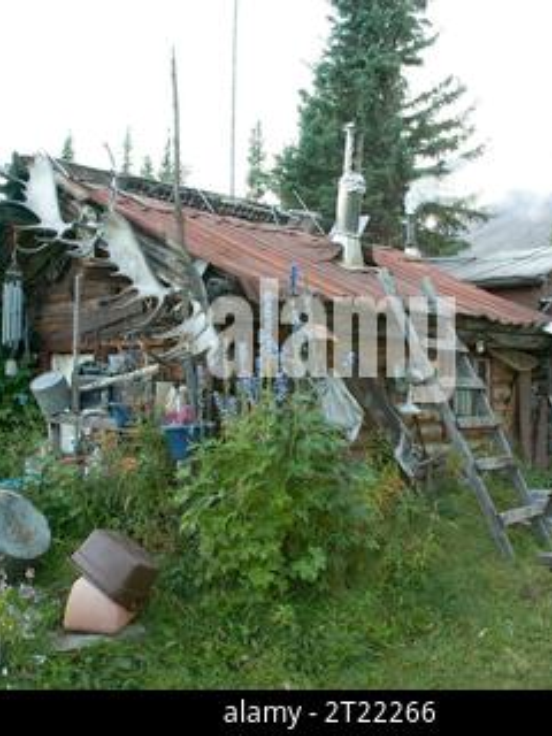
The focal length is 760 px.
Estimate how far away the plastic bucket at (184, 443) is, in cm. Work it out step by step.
Endpoints: (163, 438), (200, 438)
Actual span ≈ 28.0 cm
Apparent span = 200 - 163 = 37 px
Depth = focal length · actual span / apparent span = 760 · 28.0 / 37 = 575.1 cm
